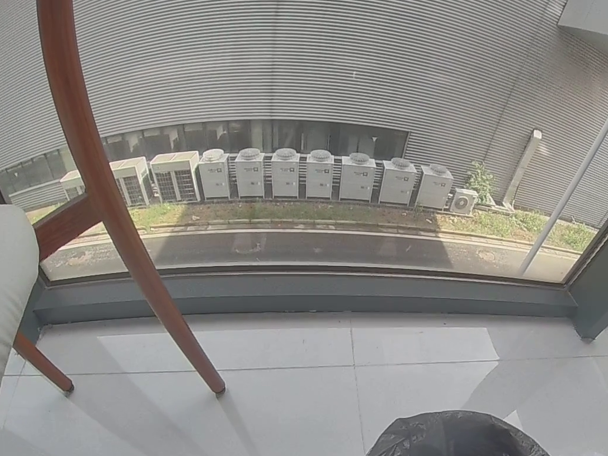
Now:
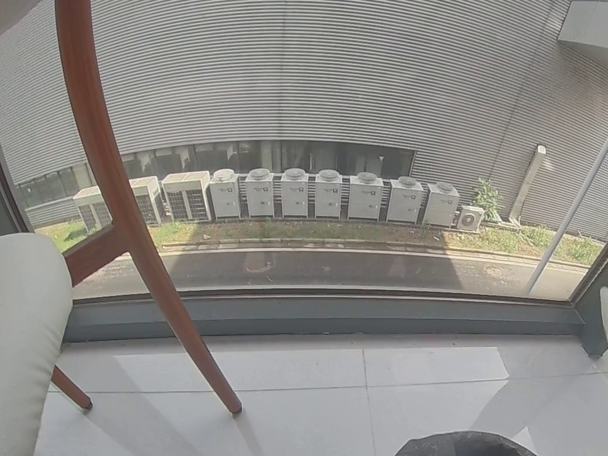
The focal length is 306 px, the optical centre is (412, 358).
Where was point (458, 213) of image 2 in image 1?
[451, 196]
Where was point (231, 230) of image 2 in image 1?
[220, 211]
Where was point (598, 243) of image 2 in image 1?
[592, 230]
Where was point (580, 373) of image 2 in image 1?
[572, 356]
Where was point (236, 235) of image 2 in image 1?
[226, 216]
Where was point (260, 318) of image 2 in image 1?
[248, 299]
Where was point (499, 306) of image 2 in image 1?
[491, 291]
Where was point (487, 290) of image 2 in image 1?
[479, 271]
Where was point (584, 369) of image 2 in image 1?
[576, 351]
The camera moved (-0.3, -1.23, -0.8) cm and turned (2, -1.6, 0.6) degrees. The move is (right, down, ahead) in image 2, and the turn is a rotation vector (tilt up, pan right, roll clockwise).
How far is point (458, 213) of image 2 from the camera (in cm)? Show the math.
Same point in image 1: (451, 196)
Lens distortion: too large to triangulate
Estimated depth ≈ 56.9 cm
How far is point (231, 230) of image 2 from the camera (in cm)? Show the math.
Same point in image 1: (220, 211)
Lens distortion: too large to triangulate
Estimated depth ≈ 49.7 cm
